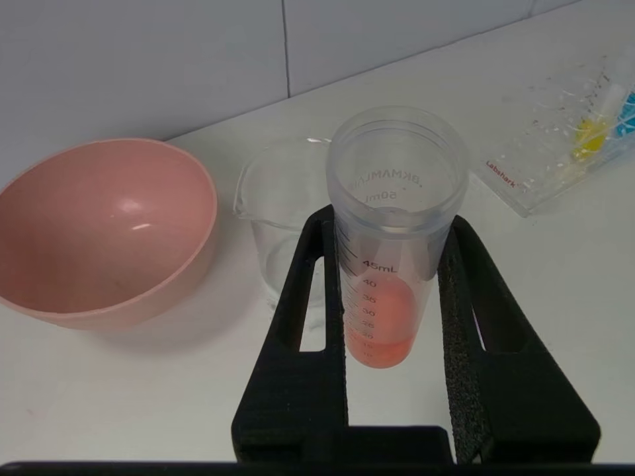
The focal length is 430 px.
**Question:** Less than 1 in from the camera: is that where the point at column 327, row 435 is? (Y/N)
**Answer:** N

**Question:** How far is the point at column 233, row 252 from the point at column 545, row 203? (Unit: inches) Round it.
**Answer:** Approximately 12 in.

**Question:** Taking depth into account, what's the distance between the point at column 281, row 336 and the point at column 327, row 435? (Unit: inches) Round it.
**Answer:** 1 in

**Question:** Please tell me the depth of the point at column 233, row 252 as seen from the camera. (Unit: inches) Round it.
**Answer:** The depth is 14 in.

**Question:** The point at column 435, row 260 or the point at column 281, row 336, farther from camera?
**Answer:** Farther: the point at column 435, row 260

